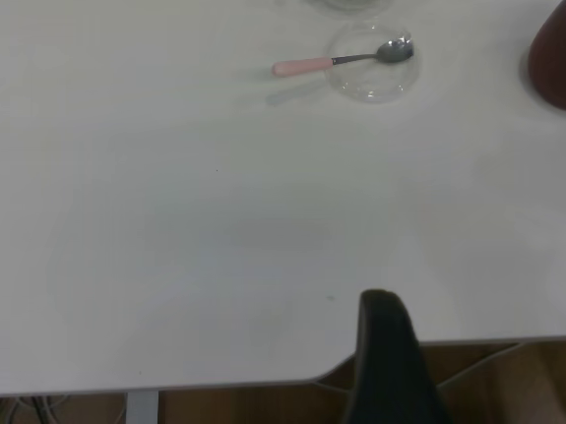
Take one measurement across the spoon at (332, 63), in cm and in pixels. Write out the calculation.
Actual size ≈ 13.2 cm
Edges: (274, 75), (413, 47)
Apparent size = √((413 - 274)² + (75 - 47)²) = 142 px
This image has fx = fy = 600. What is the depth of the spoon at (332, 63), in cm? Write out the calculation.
Depth = focal length · actual size / apparent size = 600 · 13.2 / 142 = 55.8 cm
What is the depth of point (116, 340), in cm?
46.1
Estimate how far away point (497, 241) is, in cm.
49.1
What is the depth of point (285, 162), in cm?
52.4
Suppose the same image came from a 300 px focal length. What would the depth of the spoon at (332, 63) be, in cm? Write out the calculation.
Depth = focal length · actual size / apparent size = 300 · 13.2 / 142 = 27.9 cm
